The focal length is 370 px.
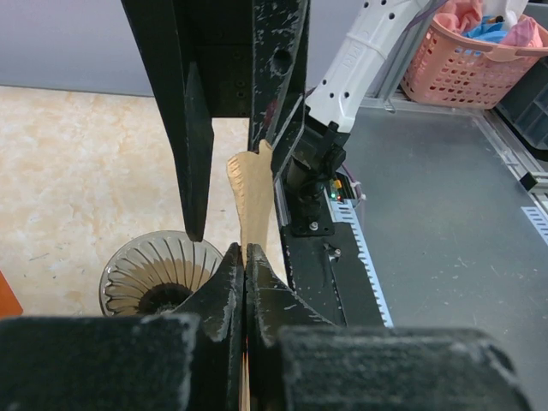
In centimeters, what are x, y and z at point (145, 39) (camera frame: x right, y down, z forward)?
(-5.1, -6.6, 14.3)

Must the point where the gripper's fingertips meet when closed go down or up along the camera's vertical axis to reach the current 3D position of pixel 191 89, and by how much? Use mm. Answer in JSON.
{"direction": "up", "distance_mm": 69}

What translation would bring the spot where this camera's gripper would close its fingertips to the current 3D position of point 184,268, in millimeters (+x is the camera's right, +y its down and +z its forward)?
(-75, 42, 204)

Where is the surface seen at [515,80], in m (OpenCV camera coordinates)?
(0.552, -0.288, 0.883)

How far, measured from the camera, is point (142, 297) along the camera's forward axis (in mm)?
346

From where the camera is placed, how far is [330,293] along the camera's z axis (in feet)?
1.71

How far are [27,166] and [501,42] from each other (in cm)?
96.8

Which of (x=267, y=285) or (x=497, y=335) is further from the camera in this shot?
(x=497, y=335)

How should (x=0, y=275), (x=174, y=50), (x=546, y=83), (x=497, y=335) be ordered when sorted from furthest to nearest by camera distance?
(x=546, y=83), (x=497, y=335), (x=0, y=275), (x=174, y=50)

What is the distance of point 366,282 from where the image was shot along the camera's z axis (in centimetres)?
54.1

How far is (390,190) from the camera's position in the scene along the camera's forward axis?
684 mm

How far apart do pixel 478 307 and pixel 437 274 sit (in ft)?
0.23

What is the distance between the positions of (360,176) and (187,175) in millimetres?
566

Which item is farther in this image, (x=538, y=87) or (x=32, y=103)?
(x=538, y=87)

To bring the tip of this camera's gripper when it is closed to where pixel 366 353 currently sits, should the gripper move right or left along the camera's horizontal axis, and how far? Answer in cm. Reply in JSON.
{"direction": "right", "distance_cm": 1.9}

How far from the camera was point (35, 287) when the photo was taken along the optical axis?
1.426 ft

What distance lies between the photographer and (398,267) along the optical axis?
575 mm

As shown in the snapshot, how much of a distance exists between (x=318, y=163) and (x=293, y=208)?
0.321ft

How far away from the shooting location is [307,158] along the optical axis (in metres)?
0.53

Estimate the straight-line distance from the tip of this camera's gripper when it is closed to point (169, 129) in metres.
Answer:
0.06

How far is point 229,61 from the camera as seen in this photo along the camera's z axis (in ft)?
0.57

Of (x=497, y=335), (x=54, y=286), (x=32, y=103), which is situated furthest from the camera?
(x=32, y=103)

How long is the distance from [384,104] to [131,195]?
1.988 ft

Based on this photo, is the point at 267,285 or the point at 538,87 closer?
the point at 267,285

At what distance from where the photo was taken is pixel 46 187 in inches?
20.91

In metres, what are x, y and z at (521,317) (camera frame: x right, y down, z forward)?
(0.360, 0.163, 0.564)

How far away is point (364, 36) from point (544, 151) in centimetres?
67.2
